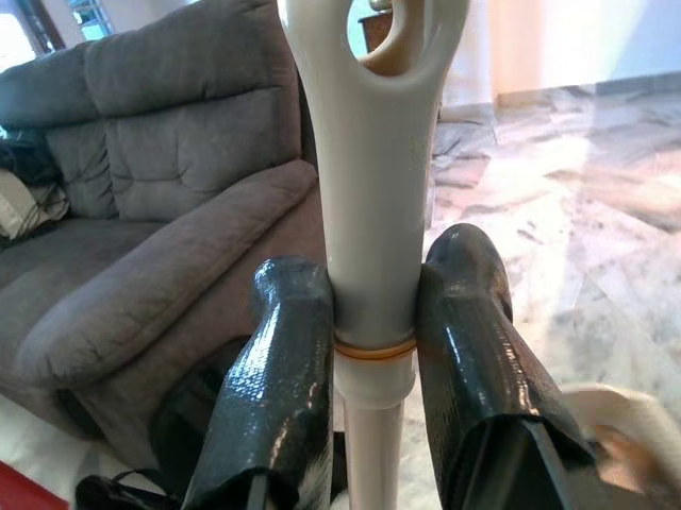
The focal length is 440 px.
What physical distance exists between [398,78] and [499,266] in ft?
0.167

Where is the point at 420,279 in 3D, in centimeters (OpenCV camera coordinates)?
(1.7, 0.6, 9.5)

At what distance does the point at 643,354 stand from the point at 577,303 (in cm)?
20.8

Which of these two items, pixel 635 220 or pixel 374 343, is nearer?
pixel 374 343

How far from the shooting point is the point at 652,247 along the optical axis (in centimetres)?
126.2

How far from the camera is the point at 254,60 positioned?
0.951 meters

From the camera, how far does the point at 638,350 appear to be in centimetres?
98.4

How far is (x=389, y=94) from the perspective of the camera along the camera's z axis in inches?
2.59

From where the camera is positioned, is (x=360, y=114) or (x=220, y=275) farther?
(x=220, y=275)

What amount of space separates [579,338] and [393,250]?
3.748 ft

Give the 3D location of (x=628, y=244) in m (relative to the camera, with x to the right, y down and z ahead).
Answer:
(0.852, -0.023, 1.298)

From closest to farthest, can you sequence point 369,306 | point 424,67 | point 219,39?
point 424,67 → point 369,306 → point 219,39

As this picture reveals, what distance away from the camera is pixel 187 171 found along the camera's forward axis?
110.9 cm

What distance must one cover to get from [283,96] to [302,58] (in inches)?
38.88

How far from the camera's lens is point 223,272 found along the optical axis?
843mm

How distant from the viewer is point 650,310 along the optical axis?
107.0 centimetres

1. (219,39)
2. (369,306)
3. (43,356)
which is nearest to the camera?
(369,306)

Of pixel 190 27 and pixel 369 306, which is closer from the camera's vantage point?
pixel 369 306

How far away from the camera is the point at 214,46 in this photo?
960 millimetres

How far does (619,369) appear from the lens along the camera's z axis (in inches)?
37.72

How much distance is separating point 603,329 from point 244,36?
1080 millimetres

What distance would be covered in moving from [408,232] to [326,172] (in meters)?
0.019

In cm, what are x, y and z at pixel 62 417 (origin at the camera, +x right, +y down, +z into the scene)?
(-55.4, 32.4, 85.3)
